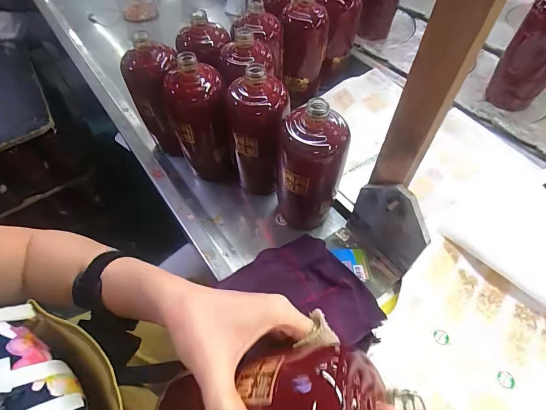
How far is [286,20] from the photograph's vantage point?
540 mm

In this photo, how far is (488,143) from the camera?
0.514m

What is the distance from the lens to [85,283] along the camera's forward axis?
1.001 ft

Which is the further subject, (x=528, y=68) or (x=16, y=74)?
(x=16, y=74)

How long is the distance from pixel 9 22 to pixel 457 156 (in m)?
1.542

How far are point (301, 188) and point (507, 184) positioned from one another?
32.1 centimetres

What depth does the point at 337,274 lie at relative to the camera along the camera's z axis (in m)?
0.410

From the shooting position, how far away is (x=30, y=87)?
1.028 metres

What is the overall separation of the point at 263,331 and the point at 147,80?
0.371m

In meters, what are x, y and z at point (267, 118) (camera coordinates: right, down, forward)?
(-0.006, -0.106, 0.402)

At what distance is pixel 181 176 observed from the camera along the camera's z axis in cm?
53.8

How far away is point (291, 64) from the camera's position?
63.1cm

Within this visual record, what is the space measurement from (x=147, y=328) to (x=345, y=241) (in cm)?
34.0

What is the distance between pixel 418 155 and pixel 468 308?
0.210m

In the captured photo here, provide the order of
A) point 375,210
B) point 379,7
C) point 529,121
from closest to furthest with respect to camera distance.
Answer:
point 375,210, point 529,121, point 379,7

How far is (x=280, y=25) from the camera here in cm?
52.8

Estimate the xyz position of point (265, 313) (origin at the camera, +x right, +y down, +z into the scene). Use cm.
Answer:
(-0.6, 8.0, 24.2)

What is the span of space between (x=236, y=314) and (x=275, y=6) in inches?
22.22

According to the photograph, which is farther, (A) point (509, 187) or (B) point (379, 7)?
(B) point (379, 7)

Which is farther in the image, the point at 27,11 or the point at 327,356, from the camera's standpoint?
the point at 27,11

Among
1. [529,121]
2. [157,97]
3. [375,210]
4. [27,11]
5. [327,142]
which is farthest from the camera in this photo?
[27,11]

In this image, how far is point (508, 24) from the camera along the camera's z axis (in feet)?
2.419

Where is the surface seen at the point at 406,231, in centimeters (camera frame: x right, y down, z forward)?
(15.2, 3.1, 37.9)
